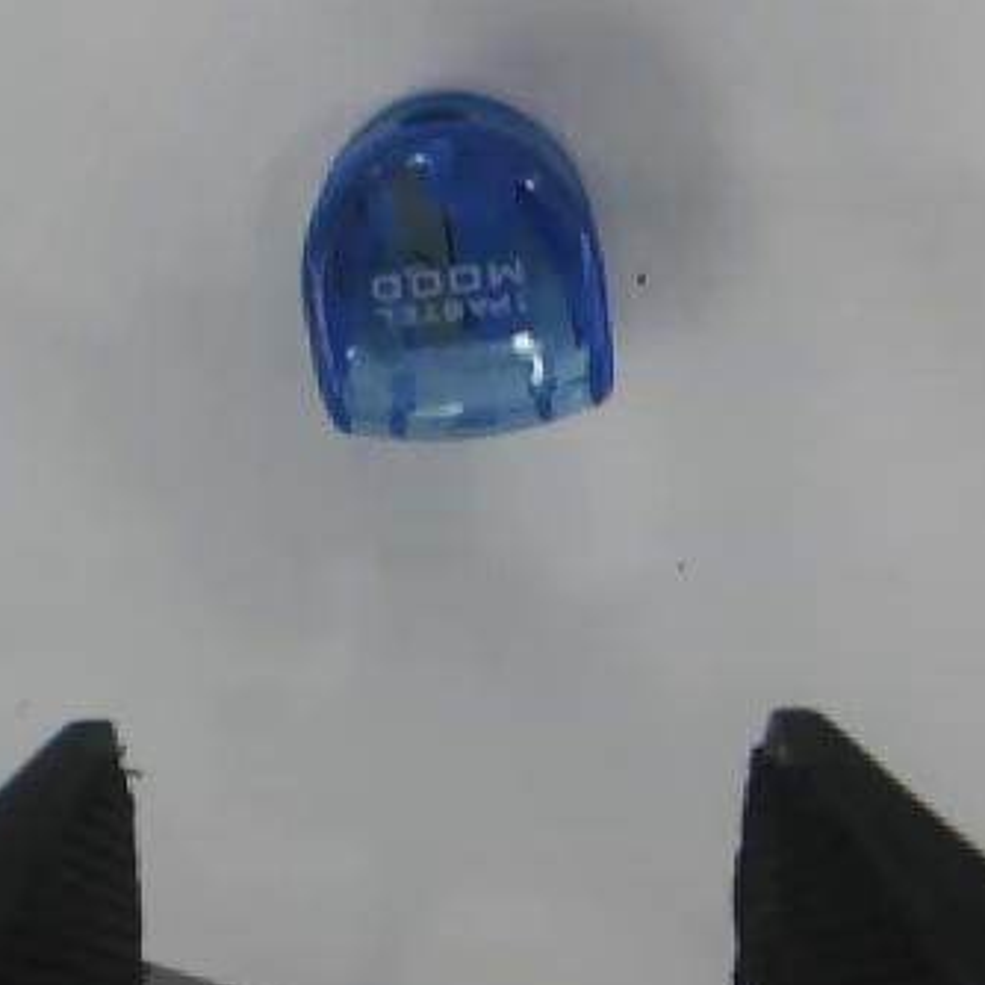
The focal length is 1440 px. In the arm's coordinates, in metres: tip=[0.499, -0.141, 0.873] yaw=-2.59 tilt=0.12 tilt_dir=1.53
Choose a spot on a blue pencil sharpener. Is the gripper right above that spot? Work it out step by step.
Blue pencil sharpener: at (455, 302)
Where the gripper would land: (457, 396)
Error right in the image ≈ 0.000 m
Error up in the image ≈ 0.013 m
Image right, in the arm's axes = (cos(yaw), sin(yaw)) = (cos(-2.59), sin(-2.59)) = (-0.852, -0.524)
Image up, in the arm's axes = (-sin(yaw), cos(yaw)) = (0.524, -0.852)
Move = error right × image right + error up × image up = 0.000 × (-0.852, -0.524) + 0.013 × (0.524, -0.852) = (0.007, -0.011) m
Goal = tip + move = (0.499, -0.141) + (0.007, -0.011) = (0.506, -0.152) m
Distance to move = √(0.007² + (-0.011)²) = 0.013 m
Lined up (within 0.02 m)? 0.013 < 0.02, so yes
